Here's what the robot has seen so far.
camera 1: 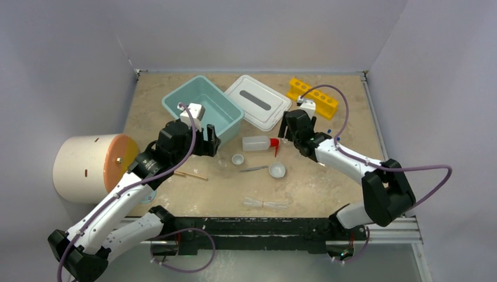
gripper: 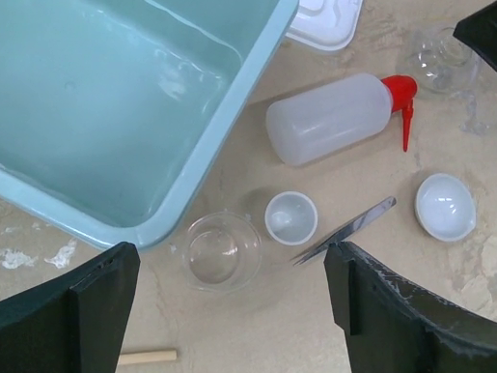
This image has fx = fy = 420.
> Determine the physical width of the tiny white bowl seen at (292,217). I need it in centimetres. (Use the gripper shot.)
4.4 centimeters.
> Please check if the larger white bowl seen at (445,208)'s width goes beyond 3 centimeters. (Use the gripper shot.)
Yes.
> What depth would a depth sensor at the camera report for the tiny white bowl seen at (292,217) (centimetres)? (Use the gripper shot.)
35.4 centimeters.
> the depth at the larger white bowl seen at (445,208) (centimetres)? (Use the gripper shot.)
40.3 centimeters.
